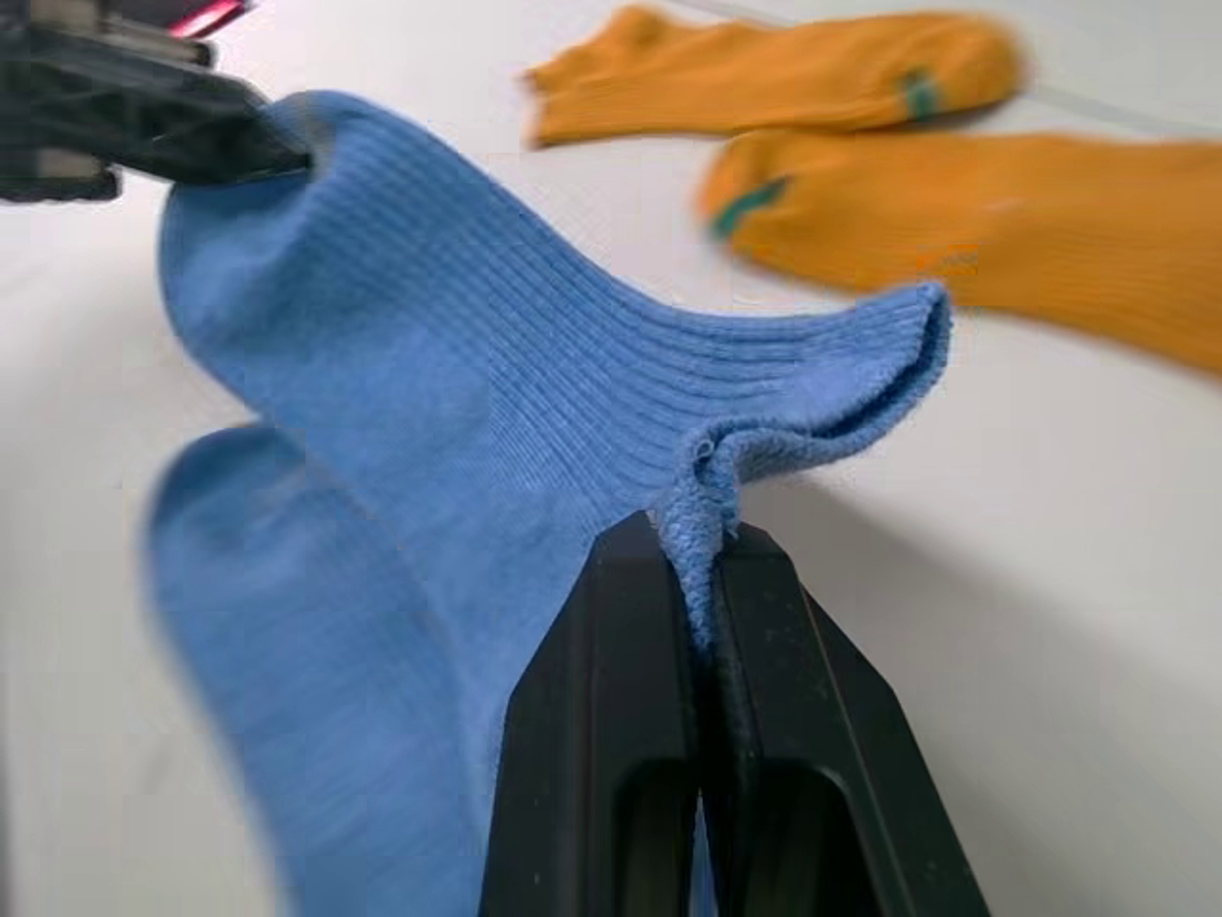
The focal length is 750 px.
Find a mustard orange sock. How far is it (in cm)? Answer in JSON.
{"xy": [652, 75], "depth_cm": 33.1}
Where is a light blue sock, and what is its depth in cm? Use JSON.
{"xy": [499, 400], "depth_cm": 15.9}
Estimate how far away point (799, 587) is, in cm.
7.1
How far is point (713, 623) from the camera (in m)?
0.070
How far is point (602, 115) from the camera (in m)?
0.323
